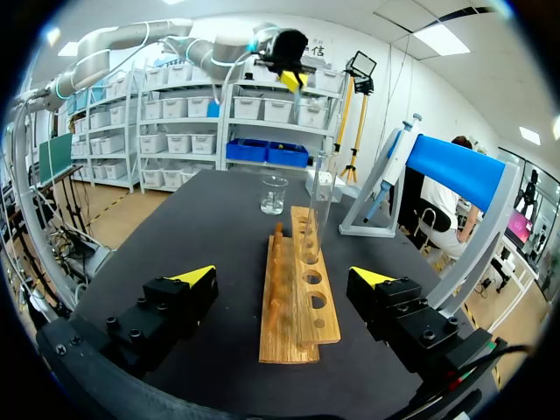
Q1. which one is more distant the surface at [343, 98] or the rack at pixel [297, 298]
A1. The more distant is the surface at [343, 98].

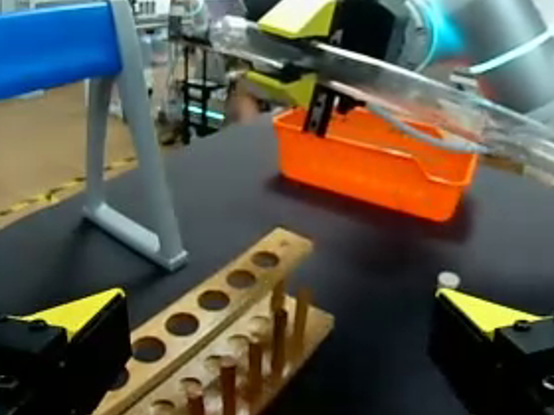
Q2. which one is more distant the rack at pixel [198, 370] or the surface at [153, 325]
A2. The more distant is the rack at pixel [198, 370].

